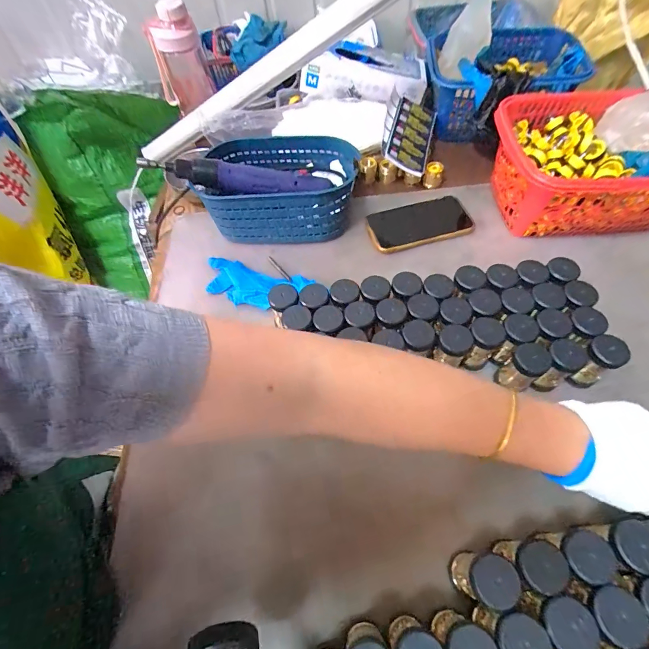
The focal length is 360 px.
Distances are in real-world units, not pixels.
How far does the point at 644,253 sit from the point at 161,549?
0.719 m

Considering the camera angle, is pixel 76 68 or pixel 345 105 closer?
pixel 345 105

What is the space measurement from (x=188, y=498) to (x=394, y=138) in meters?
0.566

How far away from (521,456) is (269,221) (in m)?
0.408

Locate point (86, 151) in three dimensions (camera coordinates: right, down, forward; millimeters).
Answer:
(-442, -321, 667)

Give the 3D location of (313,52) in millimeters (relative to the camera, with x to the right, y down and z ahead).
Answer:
(-15, -375, 494)

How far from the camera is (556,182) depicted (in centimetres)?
43.1

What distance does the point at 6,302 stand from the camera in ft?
0.504

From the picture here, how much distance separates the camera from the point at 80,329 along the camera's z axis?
0.167 m

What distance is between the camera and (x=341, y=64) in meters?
0.609

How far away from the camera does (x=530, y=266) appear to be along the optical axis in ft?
1.359

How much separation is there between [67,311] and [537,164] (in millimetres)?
521

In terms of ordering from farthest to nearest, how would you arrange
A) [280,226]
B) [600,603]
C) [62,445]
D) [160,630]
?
1. [280,226]
2. [160,630]
3. [600,603]
4. [62,445]

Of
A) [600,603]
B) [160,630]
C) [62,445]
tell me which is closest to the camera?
[62,445]

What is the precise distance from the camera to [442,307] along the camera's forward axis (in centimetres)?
39.8

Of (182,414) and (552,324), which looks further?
(552,324)

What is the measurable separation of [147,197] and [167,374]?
0.713 meters

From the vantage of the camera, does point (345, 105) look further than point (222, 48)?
No

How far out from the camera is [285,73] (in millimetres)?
523

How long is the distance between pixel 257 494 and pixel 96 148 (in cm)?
67.8

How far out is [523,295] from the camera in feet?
1.307

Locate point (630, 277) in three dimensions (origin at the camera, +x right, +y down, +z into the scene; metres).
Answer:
(0.414, -0.064, 0.485)

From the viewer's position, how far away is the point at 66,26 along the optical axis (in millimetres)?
671
